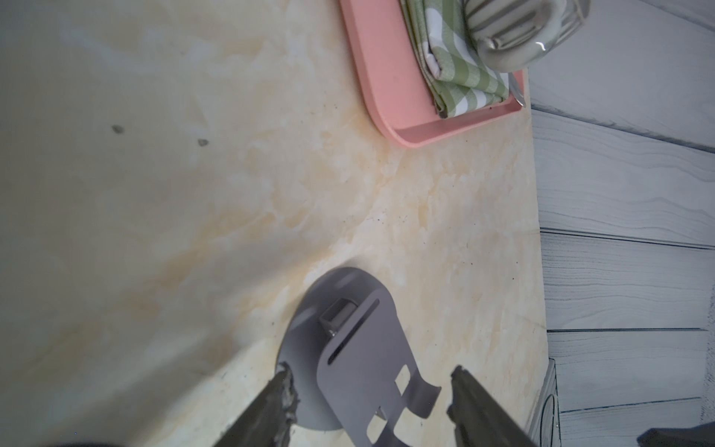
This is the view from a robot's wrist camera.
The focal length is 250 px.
Prompt: Between the spot at pixel (367,151) and the spot at pixel (293,186), which is further from where the shot was taken? Tell me briefly.
Response: That's the spot at pixel (367,151).

Prompt: Does the spot at pixel (253,393) sit beyond the 0.074 metres mark from the camera? Answer yes or no.
Response: yes

Prompt: Which one is closer to the lens, the spot at pixel (433,164) or the spot at pixel (472,387), in this image? Tell me briefly.
Response: The spot at pixel (472,387) sits closer.

Prompt: Could you estimate how far the spot at pixel (591,369) is from the camera, in meters? Tell me briefly.
Response: Around 0.520 metres.

Prompt: How far away from the viewer does the spot at pixel (590,115) sit, in meters? Tell me briefly.
Response: Maybe 0.397 metres.

Prompt: Judging from the image, how far is the spot at pixel (253,393) from the spot at pixel (367,151), in meters? Tell me briefly.
Response: Roughly 0.131 metres.

